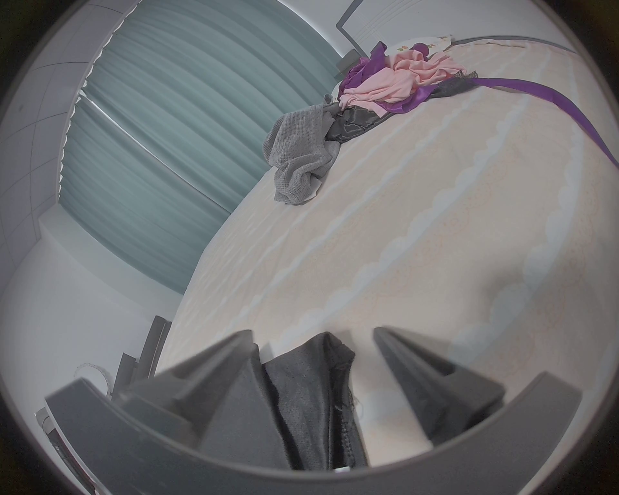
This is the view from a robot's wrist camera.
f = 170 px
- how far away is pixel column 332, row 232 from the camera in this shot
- 17.8 centimetres.
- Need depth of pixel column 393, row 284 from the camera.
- 10.2 centimetres.
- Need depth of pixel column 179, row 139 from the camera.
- 103.4 centimetres.
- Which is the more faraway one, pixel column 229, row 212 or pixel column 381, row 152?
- Pixel column 229, row 212.
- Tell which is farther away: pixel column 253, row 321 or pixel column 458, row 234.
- Pixel column 253, row 321.
